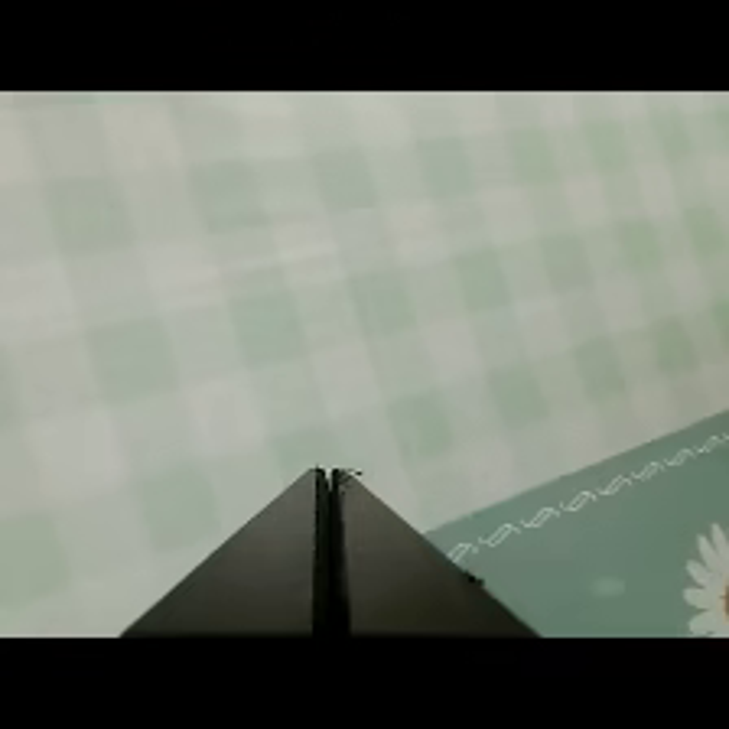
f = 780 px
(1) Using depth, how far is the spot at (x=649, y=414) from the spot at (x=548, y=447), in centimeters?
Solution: 9.8 cm
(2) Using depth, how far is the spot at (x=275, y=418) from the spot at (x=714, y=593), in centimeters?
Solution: 35.1 cm
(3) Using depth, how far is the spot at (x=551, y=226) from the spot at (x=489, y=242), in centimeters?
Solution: 5.8 cm
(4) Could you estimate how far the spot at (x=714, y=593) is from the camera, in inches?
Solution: 21.8 in
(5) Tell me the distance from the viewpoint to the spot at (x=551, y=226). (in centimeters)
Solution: 54.6 cm
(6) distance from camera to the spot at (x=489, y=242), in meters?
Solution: 0.518 m
